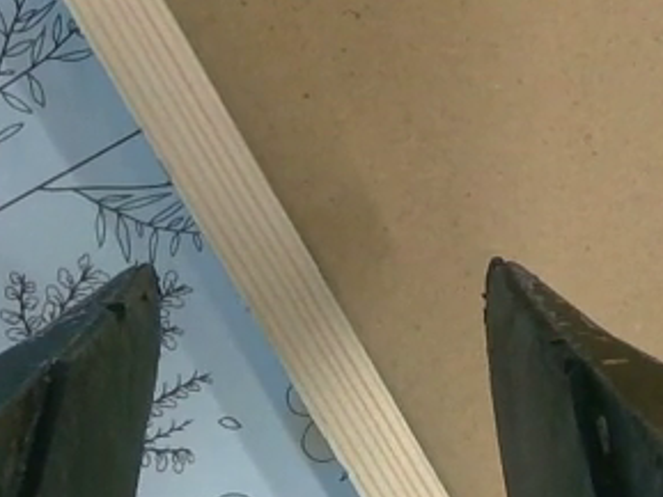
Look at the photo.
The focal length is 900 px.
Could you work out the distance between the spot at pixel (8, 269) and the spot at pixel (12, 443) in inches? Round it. 4
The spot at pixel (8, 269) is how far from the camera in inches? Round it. 7
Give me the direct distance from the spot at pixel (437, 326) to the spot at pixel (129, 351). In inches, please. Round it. 3
